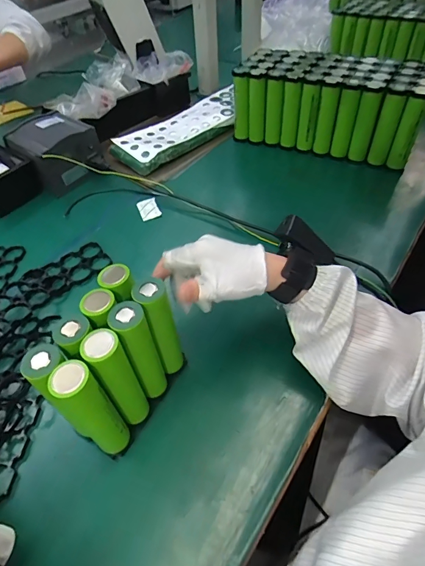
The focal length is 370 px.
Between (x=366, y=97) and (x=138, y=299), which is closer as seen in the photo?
(x=138, y=299)

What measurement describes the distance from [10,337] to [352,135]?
614mm

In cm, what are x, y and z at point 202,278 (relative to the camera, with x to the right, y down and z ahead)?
(-1.0, -0.5, 36.2)

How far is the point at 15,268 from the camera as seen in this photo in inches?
22.67

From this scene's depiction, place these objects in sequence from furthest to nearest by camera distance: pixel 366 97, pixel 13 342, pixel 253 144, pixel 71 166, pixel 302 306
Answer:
pixel 253 144 > pixel 71 166 > pixel 366 97 > pixel 13 342 > pixel 302 306

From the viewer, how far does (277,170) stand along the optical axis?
27.24 inches

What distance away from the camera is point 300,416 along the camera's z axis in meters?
0.389

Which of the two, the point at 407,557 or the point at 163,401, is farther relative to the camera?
the point at 163,401

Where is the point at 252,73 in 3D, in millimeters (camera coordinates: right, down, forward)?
(69, -370, 642)

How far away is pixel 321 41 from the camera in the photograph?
0.747 metres

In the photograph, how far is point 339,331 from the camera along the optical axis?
37.5cm

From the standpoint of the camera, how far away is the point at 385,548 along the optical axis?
28.5 cm

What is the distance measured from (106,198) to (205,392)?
1.374 feet

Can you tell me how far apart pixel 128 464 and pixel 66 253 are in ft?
1.179

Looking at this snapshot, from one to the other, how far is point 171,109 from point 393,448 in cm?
81.7

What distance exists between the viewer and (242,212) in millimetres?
715

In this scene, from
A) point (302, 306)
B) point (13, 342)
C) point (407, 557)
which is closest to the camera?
point (407, 557)

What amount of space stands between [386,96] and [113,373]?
0.540 meters

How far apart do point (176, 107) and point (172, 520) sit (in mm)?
831

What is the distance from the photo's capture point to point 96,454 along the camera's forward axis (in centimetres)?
38.8

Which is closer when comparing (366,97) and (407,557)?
(407,557)

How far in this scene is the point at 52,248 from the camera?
0.609 m

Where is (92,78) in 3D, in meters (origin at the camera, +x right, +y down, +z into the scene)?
(-0.281, -0.479, 0.841)
